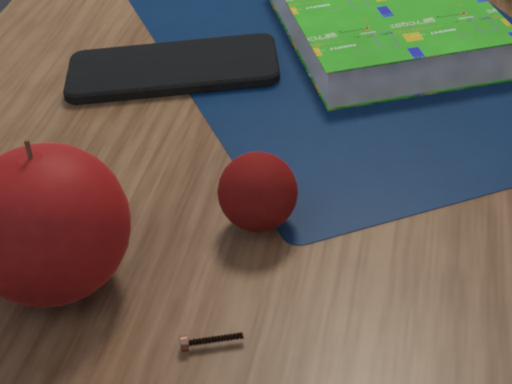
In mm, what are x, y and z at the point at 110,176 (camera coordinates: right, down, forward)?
(-71, -8, 496)

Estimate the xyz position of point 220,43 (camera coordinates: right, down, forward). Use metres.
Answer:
(-0.025, -0.106, 0.729)

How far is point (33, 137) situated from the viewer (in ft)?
2.15

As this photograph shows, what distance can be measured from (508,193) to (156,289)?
201mm

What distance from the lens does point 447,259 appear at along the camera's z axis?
52.0 cm

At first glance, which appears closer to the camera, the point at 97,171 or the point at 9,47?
the point at 97,171

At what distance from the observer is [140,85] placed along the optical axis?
68.5cm

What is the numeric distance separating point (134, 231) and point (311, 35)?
0.20m

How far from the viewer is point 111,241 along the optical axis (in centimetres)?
48.4

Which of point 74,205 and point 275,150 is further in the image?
point 275,150

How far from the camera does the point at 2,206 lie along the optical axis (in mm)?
467

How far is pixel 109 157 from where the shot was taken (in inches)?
24.72

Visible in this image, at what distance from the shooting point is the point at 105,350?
1.583ft

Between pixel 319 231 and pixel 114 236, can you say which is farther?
pixel 319 231

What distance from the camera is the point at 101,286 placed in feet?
1.71

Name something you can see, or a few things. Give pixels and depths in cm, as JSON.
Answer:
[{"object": "bolt", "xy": [207, 340], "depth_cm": 47.6}]

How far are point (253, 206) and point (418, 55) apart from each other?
0.612 feet

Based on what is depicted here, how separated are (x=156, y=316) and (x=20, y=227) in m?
0.08
